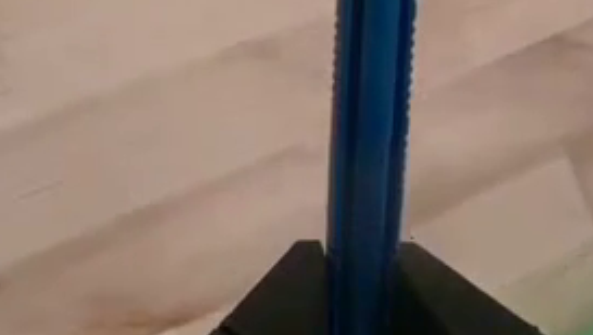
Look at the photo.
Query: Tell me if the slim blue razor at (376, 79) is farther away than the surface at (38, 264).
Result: no
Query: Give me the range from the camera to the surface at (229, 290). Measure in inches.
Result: 10.7 inches
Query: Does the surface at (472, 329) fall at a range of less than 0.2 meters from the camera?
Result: yes
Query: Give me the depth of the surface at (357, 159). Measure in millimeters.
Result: 92 millimeters
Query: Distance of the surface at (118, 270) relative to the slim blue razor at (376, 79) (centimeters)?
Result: 19.4 centimeters
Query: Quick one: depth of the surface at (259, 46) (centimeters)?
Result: 28.4 centimeters
